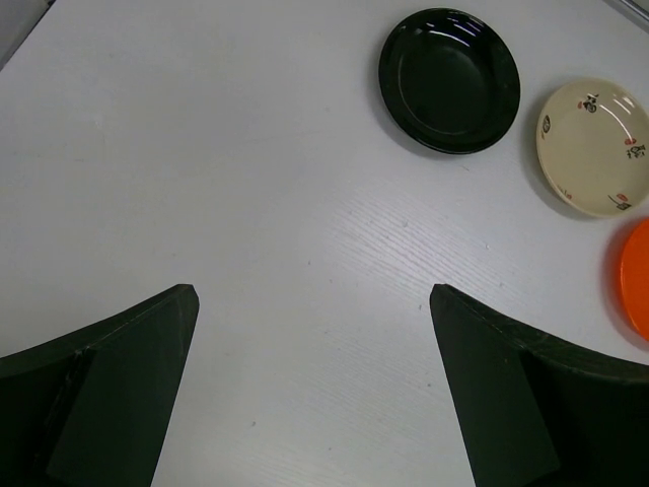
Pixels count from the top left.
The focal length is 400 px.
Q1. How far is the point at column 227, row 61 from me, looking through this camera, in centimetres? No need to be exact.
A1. 36 centimetres.

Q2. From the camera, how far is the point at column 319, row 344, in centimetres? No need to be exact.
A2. 35 centimetres.

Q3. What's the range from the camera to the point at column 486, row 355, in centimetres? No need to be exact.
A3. 10 centimetres.

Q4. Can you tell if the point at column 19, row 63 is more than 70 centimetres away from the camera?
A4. No.

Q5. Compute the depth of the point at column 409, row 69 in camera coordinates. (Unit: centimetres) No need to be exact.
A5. 39 centimetres.

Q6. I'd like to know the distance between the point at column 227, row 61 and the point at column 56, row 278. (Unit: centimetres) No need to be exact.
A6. 24 centimetres.

